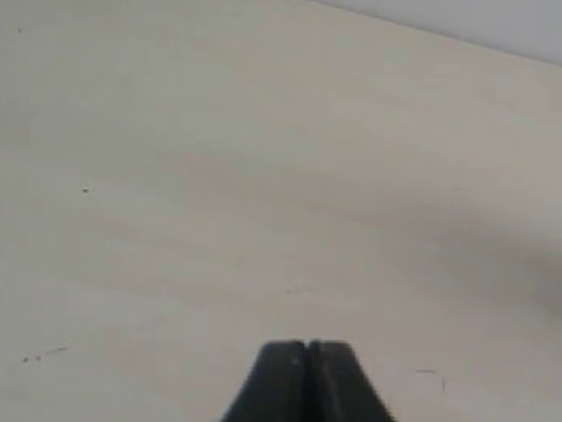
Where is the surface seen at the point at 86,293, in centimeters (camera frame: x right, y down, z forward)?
(-8.9, 3.7, 36.1)

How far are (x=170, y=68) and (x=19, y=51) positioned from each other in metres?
0.096

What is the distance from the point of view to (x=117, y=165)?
0.437 m

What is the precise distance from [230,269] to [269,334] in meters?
0.044

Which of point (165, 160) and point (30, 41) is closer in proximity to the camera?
point (165, 160)

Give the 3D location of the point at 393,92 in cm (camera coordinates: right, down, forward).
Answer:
(8.2, -8.6, 56.2)

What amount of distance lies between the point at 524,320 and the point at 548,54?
13.77 inches

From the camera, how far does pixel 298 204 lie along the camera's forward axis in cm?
44.0

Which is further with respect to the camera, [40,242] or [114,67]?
[114,67]

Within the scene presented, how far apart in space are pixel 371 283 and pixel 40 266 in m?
0.162

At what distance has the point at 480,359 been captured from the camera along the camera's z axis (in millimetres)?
373

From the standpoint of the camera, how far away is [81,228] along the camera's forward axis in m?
0.393

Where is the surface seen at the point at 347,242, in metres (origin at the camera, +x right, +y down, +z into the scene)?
(0.036, 0.017, 0.422)

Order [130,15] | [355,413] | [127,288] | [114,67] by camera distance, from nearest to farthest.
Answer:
[355,413] → [127,288] → [114,67] → [130,15]

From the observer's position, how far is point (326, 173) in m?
0.468

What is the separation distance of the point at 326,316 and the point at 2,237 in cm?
15.9

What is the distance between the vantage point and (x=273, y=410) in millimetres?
94

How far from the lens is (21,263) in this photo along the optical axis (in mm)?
367

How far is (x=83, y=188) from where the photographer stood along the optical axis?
0.416 meters

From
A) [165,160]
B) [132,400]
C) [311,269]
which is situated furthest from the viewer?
[165,160]

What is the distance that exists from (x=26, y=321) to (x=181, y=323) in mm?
66

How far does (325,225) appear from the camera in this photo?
0.429 m
